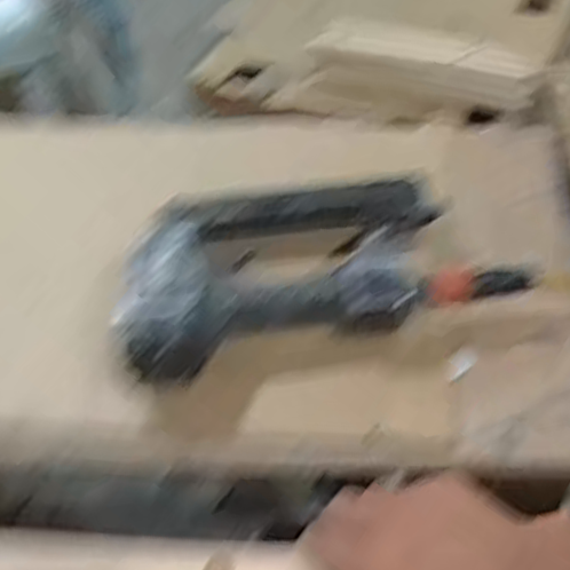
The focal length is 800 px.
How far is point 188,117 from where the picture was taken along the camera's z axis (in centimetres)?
280.2

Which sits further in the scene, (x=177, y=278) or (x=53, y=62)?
(x=53, y=62)

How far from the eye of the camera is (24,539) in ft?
1.78

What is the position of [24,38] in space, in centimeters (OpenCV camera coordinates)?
(-46.5, -44.3, 145.1)

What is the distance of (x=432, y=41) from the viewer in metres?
2.10

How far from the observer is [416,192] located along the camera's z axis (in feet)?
2.04

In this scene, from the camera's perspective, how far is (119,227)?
25.76 inches

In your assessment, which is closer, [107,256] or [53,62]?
[107,256]

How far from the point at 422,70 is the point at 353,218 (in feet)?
5.41

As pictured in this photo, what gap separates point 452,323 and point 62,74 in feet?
3.88

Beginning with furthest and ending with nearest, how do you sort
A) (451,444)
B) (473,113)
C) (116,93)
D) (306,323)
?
1. (473,113)
2. (116,93)
3. (306,323)
4. (451,444)

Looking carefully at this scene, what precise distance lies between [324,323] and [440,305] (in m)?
0.08

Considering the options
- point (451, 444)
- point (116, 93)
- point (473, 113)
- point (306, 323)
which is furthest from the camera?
point (473, 113)

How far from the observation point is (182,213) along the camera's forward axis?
2.052ft

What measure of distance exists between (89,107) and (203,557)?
3.888 ft

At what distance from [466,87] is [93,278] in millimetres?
1701

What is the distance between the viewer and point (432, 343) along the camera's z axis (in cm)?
56.0

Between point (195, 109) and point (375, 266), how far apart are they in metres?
2.41

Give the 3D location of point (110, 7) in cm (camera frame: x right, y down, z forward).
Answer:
(-30.4, -48.6, 139.8)

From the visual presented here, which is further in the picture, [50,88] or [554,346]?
[50,88]

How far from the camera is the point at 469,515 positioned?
17.68 inches

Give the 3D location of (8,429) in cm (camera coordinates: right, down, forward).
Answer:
(-18.2, 9.5, 55.4)

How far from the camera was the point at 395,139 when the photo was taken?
2.462 ft
